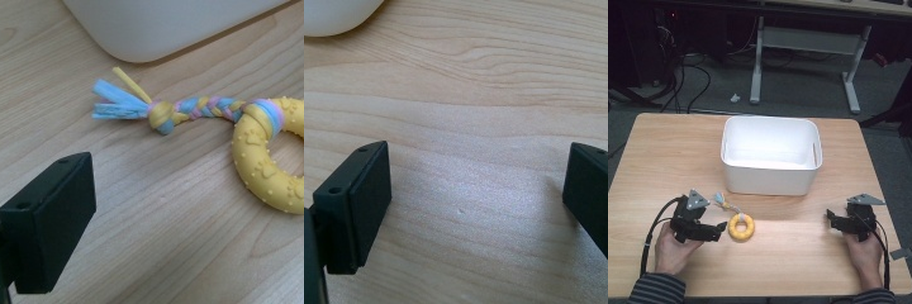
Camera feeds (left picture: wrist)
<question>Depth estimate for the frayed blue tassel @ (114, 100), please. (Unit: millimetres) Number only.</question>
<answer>155</answer>
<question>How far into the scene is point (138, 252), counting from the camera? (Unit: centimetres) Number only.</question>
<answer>13.9</answer>
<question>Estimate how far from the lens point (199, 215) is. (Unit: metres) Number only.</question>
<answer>0.147</answer>
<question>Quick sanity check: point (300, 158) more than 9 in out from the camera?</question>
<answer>No</answer>
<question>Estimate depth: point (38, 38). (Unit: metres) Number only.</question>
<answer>0.208</answer>
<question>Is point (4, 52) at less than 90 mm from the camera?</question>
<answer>No</answer>
